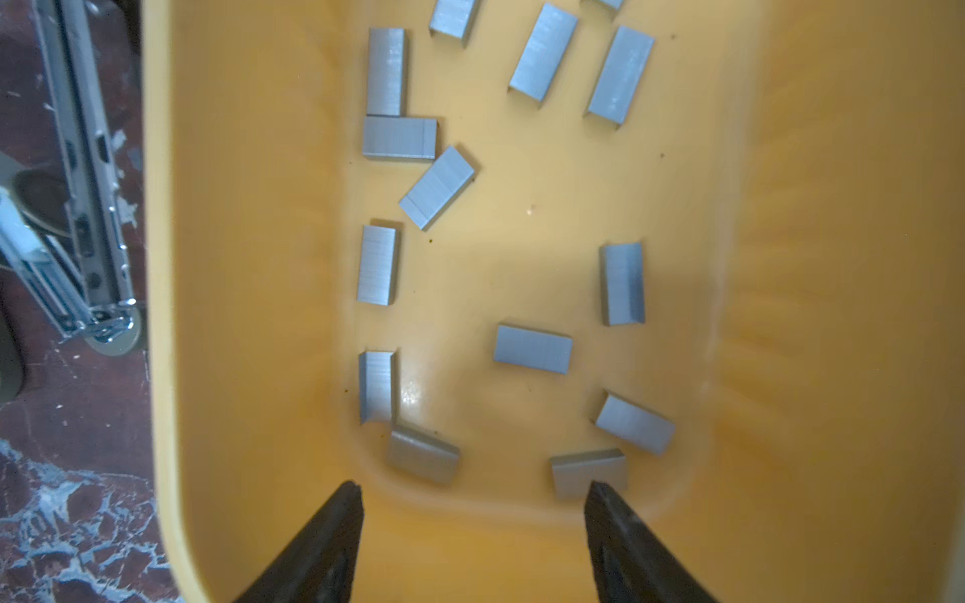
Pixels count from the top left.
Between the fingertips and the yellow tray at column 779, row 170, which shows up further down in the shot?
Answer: The fingertips.
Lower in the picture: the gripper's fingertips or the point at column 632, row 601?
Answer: The point at column 632, row 601.
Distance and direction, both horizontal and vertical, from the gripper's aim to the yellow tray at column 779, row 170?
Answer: Right: 10.3 cm, then up: 7.4 cm.
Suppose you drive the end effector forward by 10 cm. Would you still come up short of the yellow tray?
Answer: No.
